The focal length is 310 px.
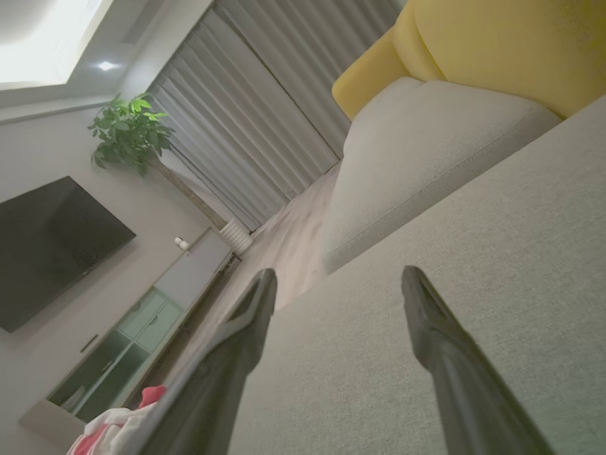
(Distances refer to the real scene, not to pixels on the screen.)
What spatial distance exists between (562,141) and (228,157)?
163.01 inches

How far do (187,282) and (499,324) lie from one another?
9.212ft

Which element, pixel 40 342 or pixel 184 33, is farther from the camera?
pixel 184 33

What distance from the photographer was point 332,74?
355.4 cm

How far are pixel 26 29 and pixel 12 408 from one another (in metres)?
2.682

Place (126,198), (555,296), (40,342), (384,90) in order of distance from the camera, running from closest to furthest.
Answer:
(555,296)
(40,342)
(384,90)
(126,198)

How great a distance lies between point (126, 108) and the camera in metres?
3.404

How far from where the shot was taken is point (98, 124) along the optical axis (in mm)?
3291

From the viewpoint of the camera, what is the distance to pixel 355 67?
8.765ft

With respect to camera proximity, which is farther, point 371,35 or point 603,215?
point 371,35

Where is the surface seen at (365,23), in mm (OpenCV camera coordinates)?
(645, -2100, 3294)

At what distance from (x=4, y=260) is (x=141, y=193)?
1483 mm

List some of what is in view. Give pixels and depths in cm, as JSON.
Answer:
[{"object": "low cabinet", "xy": [146, 329], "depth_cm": 224.7}, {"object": "leafy plant", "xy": [129, 129], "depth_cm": 329.1}, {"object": "dark wall-mounted TV", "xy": [18, 253], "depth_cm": 219.5}]

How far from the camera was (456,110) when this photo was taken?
0.743m

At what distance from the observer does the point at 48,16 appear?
102.83 inches

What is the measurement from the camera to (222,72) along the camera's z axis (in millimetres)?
3771

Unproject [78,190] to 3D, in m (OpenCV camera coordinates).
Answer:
(-1.899, -0.308, 2.828)

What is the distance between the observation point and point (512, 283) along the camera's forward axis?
0.218 m
